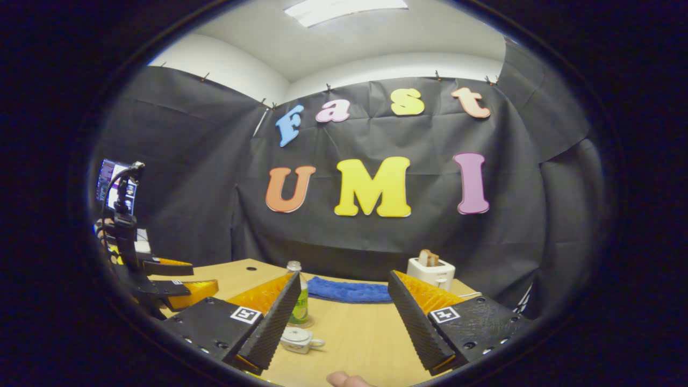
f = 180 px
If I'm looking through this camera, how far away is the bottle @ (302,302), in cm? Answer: About 30.9 cm
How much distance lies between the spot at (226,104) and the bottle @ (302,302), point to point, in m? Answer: About 1.540 m
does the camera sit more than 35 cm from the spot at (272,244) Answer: Yes
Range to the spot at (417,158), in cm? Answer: About 73.9 cm
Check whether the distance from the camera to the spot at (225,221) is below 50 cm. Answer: No
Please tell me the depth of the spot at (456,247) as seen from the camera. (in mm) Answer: About 591 mm
